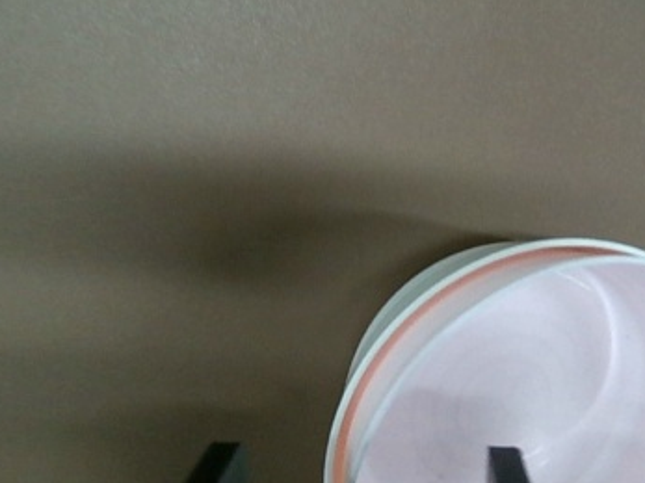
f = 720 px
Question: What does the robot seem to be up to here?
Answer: Possibly reaching for the stacked round containers

Question: Are the camera and the point at 147,88 more than 10 cm apart? Return a boolean.
Answer: True

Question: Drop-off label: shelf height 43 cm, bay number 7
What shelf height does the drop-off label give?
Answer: 43 cm

Question: What's the camera's distance to the pink bowl seen at 569,424?
Answer: Approx. 22.0 cm.

Question: The point at 411,270 further away than the point at 441,331? Return a boolean.
Answer: True

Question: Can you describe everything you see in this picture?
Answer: A camera looks down on a plain brownish surface with soft, dark shadows across it. At the lower right, partly cut off, are what look like nested round containers with pale rims, an orange band and a pale pinkish interior. Two dark tips, probably the gripper's fingers, poke in at the bottom edge.

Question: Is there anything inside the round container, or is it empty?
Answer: The part of it that can be seen looks empty.

Question: What is the direct line distance between the point at 642,482 and the pink bowl seen at 569,424?
Answer: Approx. 2.6 cm.

